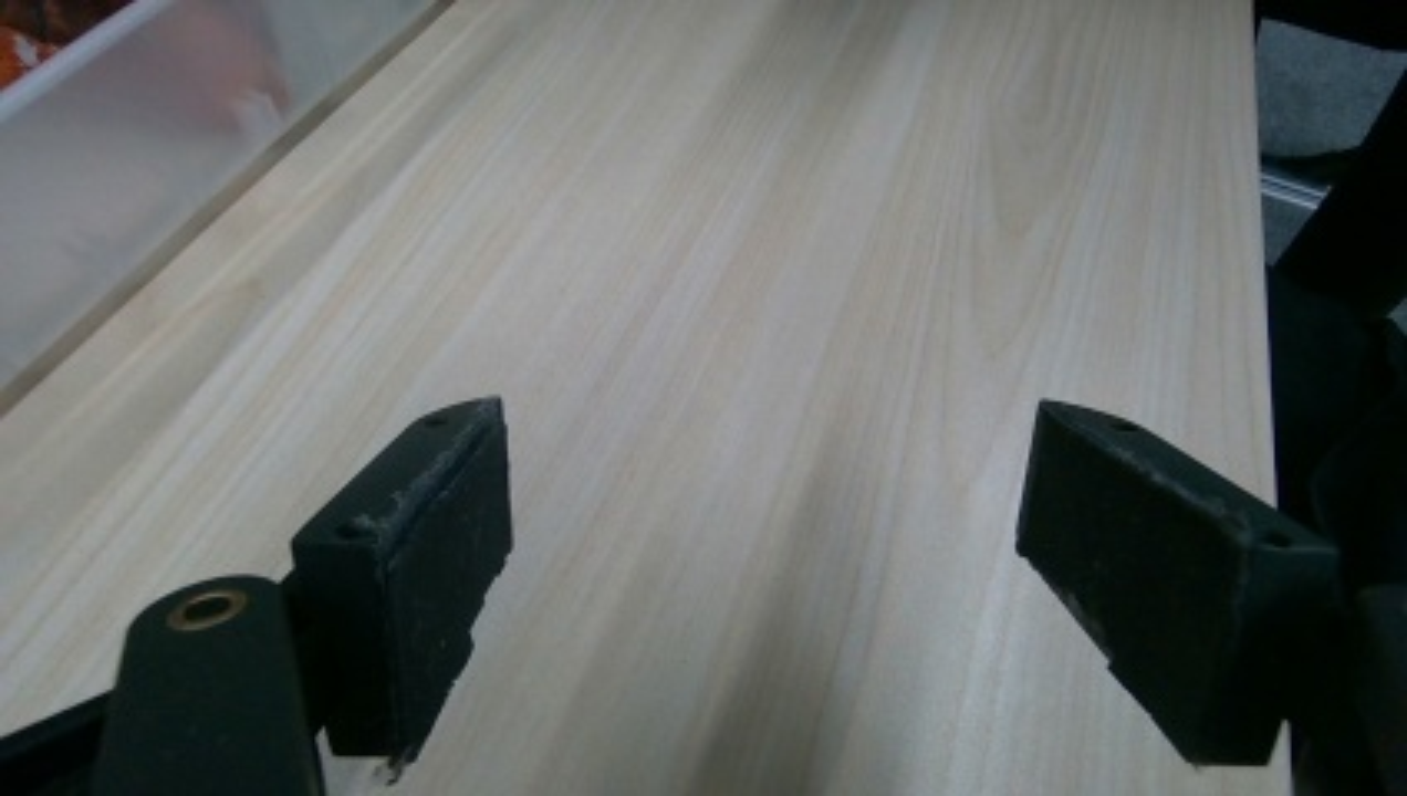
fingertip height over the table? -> I'd estimate 0.039 m.
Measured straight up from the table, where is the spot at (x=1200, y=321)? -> It's 0.000 m up.
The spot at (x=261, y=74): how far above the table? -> It's 0.025 m up.
